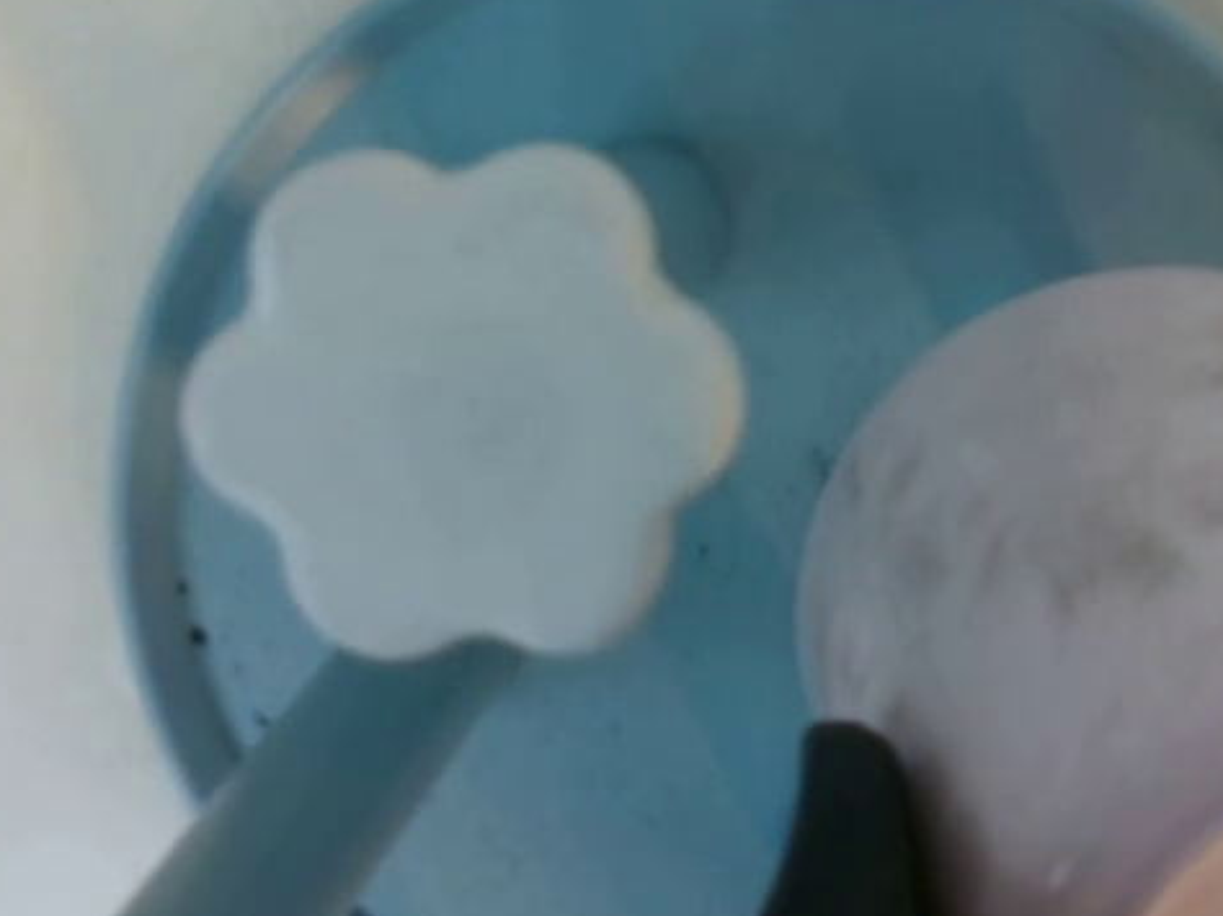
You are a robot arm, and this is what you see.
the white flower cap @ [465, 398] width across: 34 mm.
